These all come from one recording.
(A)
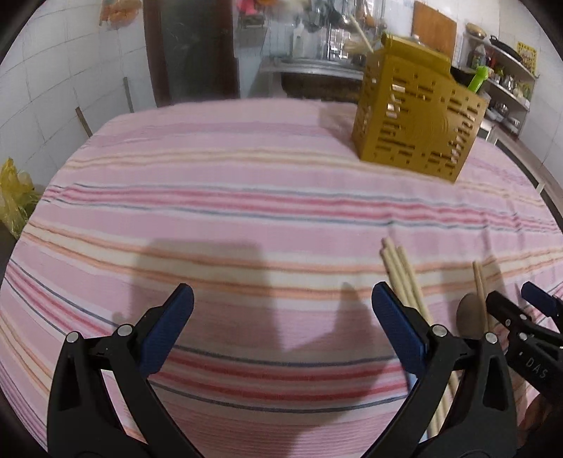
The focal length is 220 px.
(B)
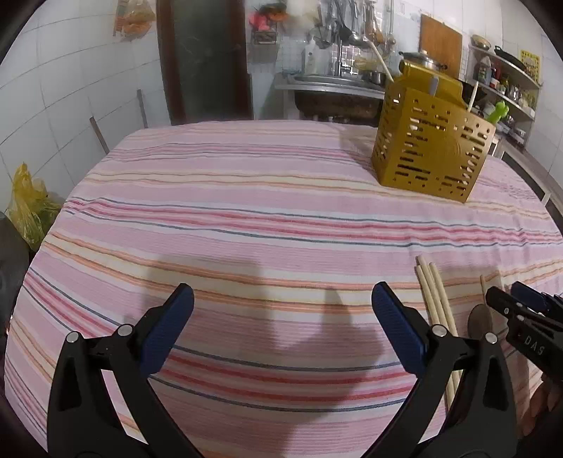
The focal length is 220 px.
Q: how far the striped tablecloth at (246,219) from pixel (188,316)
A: 4.6 in
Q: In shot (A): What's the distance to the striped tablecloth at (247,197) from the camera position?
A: 7.2 in
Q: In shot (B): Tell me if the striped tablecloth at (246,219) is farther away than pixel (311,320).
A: yes
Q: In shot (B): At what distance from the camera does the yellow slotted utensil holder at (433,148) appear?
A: 7.9 in
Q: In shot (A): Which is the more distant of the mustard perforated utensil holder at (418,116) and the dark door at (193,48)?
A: the dark door
